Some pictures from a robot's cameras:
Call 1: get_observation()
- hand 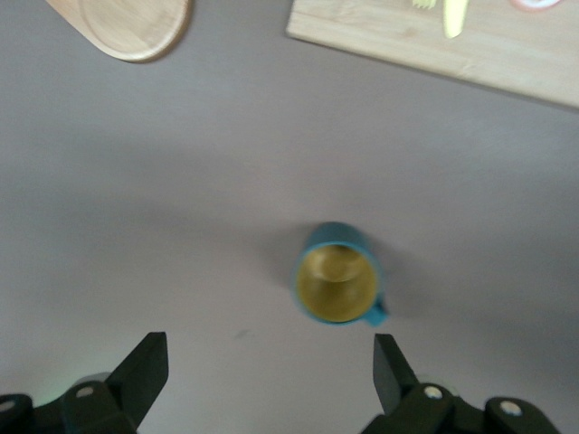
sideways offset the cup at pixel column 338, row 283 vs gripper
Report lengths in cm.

right by 6

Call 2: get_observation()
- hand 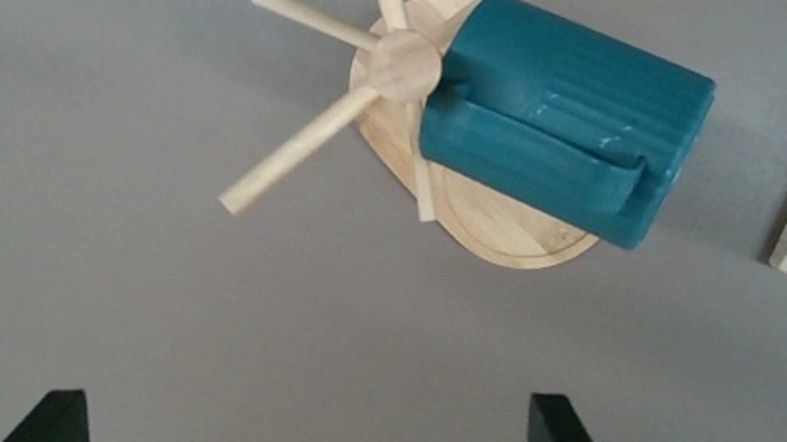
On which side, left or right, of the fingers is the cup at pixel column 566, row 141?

right

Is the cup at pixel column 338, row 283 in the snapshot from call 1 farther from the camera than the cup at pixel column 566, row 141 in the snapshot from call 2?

Yes

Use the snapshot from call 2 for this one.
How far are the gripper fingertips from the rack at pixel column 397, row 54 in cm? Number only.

13

